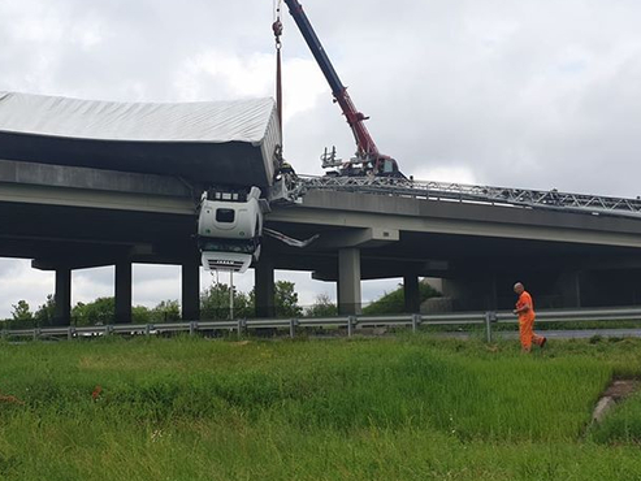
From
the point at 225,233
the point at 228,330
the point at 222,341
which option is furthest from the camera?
the point at 225,233

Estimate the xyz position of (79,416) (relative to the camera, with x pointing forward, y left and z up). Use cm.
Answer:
(997, 281, -206)

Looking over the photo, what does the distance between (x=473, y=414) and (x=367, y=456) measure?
9.58 feet

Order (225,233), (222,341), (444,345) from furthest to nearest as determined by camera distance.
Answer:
(225,233) > (222,341) > (444,345)

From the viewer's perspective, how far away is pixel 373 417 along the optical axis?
9.97 m

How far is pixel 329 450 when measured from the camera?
782 cm

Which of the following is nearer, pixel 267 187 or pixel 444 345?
pixel 444 345

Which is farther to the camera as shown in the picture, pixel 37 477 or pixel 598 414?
pixel 598 414

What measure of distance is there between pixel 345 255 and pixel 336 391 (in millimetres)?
30970

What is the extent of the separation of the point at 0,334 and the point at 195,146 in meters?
11.2

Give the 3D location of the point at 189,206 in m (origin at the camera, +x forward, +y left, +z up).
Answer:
(35.58, 5.43, 1.43)

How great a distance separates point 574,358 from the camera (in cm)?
1385

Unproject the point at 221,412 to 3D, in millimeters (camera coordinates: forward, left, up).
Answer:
(10830, 1242, -2166)

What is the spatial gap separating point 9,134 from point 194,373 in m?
22.3

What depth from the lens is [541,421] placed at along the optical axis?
9.35 m

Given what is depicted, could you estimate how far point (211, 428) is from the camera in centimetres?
976

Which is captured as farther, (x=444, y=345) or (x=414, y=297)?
(x=414, y=297)

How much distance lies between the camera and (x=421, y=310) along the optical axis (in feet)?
249

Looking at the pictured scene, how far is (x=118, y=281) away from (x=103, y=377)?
1402 inches

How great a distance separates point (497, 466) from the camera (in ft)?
23.0

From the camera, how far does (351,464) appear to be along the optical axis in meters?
7.17

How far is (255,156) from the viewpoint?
33.0 metres

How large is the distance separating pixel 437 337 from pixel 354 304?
1942 centimetres
